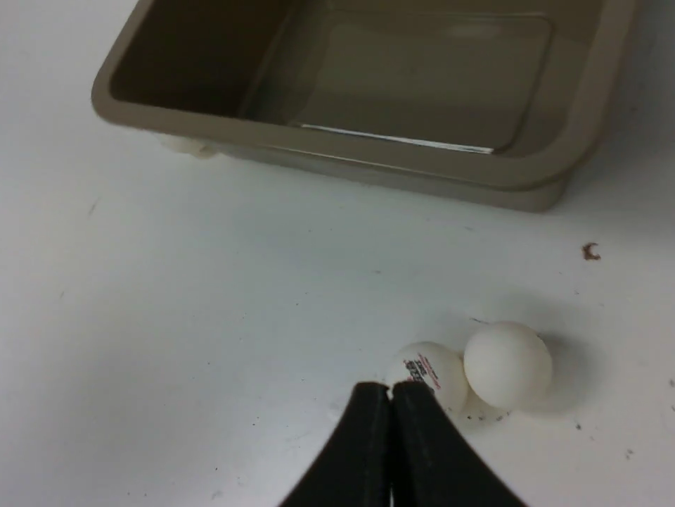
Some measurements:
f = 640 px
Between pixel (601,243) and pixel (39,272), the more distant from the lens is pixel (39,272).
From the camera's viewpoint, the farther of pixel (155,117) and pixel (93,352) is pixel (93,352).
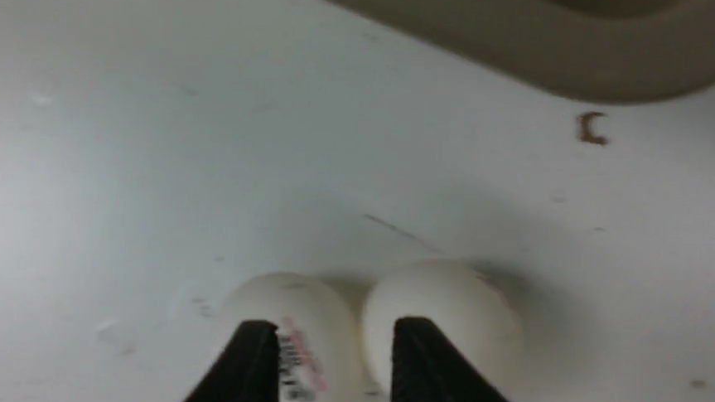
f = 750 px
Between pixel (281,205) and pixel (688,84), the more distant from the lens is pixel (281,205).
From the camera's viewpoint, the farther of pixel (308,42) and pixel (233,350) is pixel (308,42).
